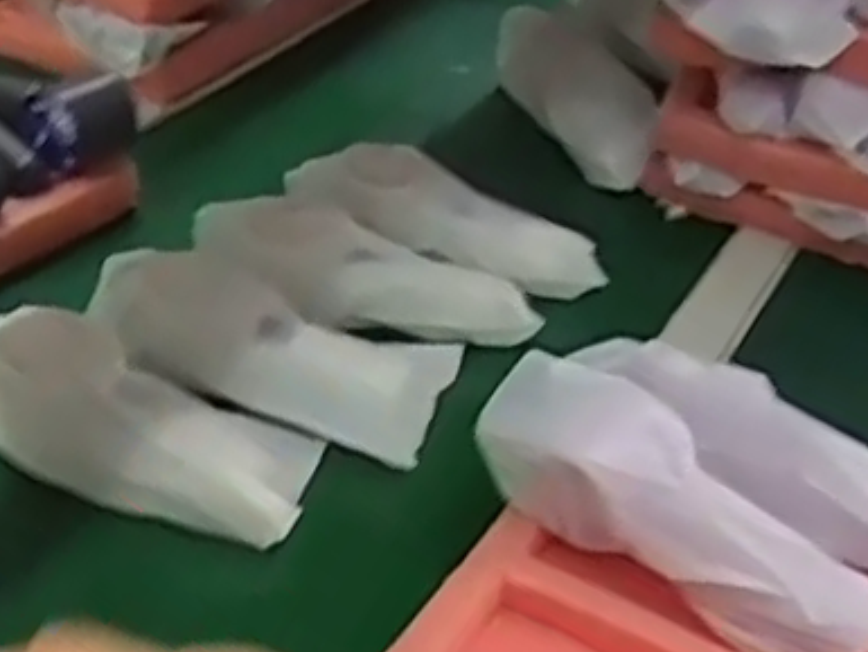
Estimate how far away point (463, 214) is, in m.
0.805
